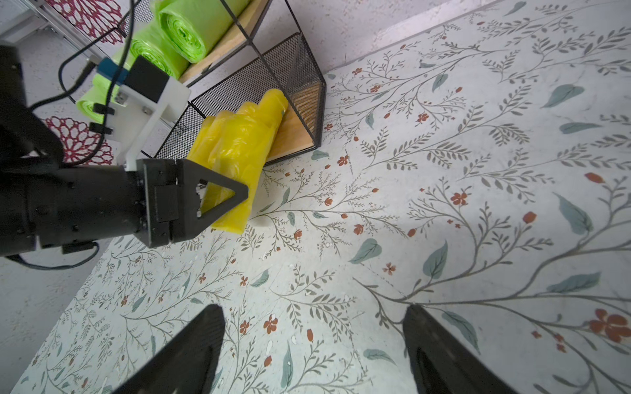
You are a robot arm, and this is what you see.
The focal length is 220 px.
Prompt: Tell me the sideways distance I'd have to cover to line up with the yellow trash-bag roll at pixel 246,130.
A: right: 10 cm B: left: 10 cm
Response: B

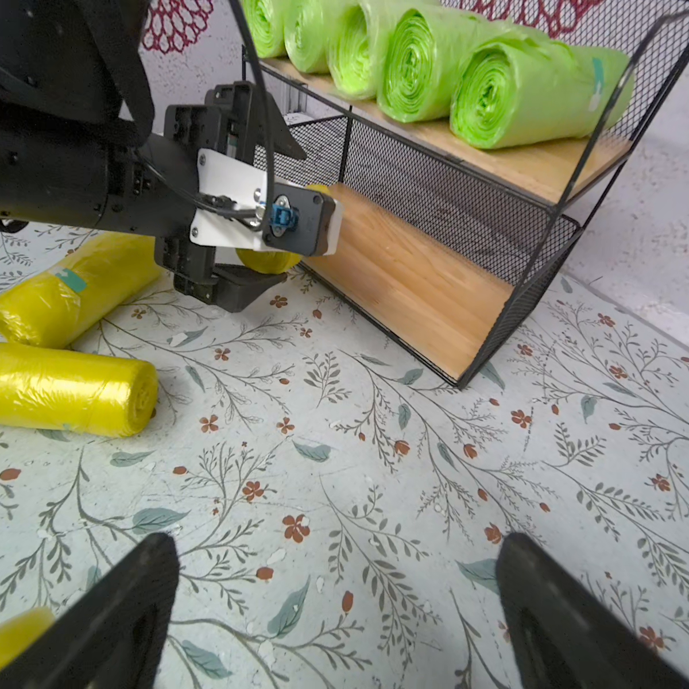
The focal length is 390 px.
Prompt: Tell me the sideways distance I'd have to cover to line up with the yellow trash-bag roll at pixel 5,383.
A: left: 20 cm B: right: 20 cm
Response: A

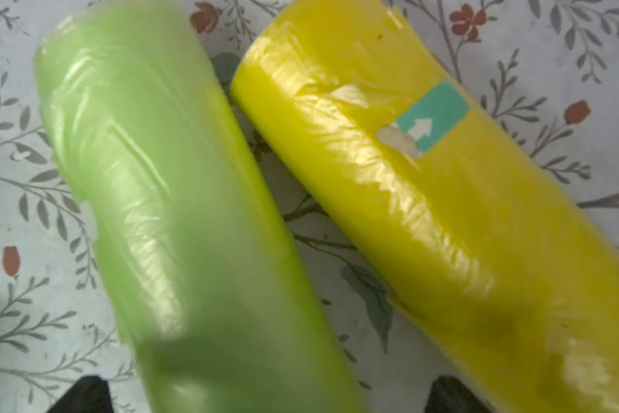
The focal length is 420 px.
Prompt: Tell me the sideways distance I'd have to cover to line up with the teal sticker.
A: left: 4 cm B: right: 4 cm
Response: B

